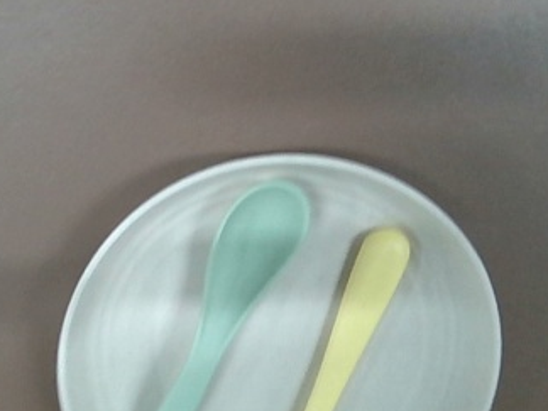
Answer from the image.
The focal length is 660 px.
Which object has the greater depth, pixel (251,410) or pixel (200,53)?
pixel (251,410)
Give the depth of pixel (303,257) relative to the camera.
approximately 30.5 cm
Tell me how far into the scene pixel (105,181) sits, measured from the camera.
approximately 28.6 cm
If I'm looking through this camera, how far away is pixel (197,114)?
approximately 28.4 cm
